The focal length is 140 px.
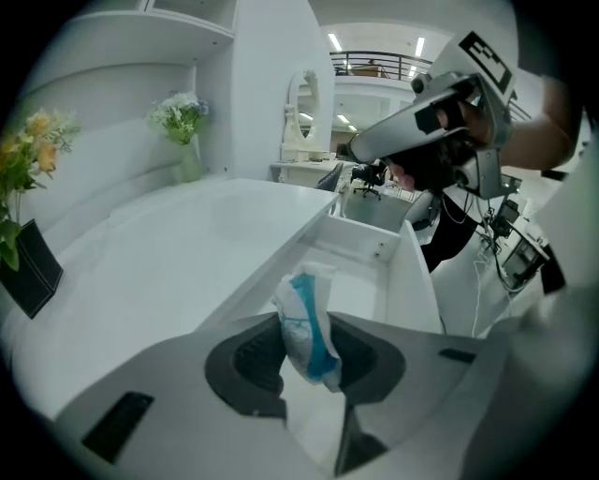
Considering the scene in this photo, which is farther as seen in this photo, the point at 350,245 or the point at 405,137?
the point at 350,245

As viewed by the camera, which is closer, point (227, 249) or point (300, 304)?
point (300, 304)

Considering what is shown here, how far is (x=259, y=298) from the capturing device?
234 millimetres

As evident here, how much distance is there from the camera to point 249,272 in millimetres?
121

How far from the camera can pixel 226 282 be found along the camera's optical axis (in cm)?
11.0

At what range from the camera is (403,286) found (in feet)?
0.629

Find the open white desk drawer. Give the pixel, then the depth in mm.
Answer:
(412, 280), 170 mm

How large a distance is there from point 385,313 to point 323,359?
0.195 m

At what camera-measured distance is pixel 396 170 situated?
0.390ft

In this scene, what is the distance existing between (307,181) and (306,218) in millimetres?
790

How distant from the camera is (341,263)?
12.64 inches

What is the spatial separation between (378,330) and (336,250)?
297mm

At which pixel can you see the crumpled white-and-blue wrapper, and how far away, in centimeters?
(305, 322), 9.0 centimeters

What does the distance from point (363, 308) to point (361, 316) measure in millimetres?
17

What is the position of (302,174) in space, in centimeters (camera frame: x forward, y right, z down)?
(89.8, 1.1, -45.3)

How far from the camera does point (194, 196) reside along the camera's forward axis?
0.299 m

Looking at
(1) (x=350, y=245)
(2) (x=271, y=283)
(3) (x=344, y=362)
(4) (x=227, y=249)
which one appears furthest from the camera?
(1) (x=350, y=245)

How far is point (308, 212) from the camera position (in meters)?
0.234

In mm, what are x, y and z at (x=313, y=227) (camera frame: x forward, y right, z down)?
(379, 33, -39)
